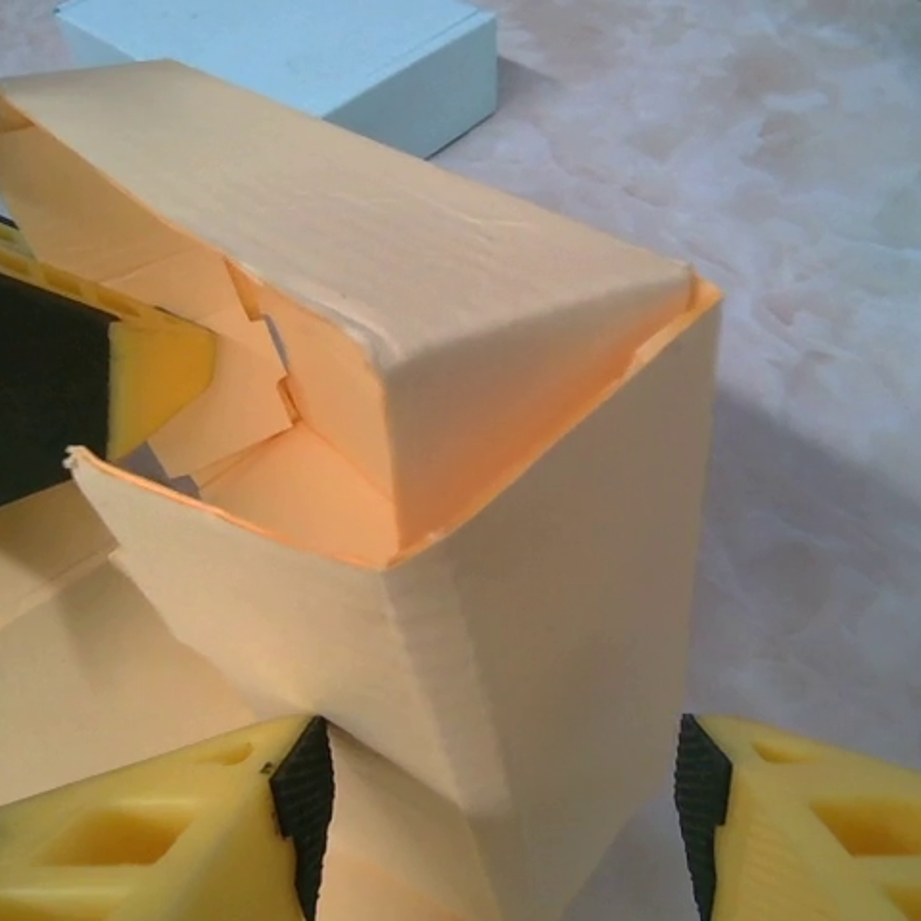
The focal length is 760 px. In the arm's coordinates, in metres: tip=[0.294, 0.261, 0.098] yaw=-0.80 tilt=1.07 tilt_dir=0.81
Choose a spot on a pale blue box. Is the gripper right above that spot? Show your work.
Pale blue box: at (400, 71)
Going straight down, the gripper lands at: (506, 753)
Error right in the image: about -0.037 m
Error up in the image: about 0.243 m
Image right, in the arm's axes = (cos(yaw), sin(yaw)) = (cos(-0.80), sin(-0.80)) = (0.697, -0.717)
Image up, in the arm's axes = (-sin(yaw), cos(yaw)) = (0.717, 0.697)
Move = error right * image right + error up * image up = -0.037 * (0.697, -0.717) + 0.243 * (0.717, 0.697) = (0.148, 0.196) m
New position = tip + move = (0.294, 0.261) + (0.148, 0.196) = (0.442, 0.457) m
Length of the move = sqrt(0.148^2 + 0.196^2) = 0.246 m
Lined up (within 0.02 m)? 0.246 >= 0.02, so no
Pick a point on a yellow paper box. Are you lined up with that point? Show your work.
Yellow paper box: at (434, 551)
Going straight down, the gripper lands at: (506, 753)
Error right in the image: about -0.004 m
Error up in the image: about 0.006 m
Image right, in the arm's axes = (cos(yaw), sin(yaw)) = (cos(-0.80), sin(-0.80)) = (0.697, -0.717)
Image up, in the arm's axes = (-sin(yaw), cos(yaw)) = (0.717, 0.697)
Move = error right * image right + error up * image up = -0.004 * (0.697, -0.717) + 0.006 * (0.717, 0.697) = (0.002, 0.007) m
New position = tip + move = (0.294, 0.261) + (0.002, 0.007) = (0.296, 0.268) m
Length of the move = sqrt(0.002^2 + 0.007^2) = 0.007 m
Lined up (within 0.02 m)? 0.007 < 0.02, so yes
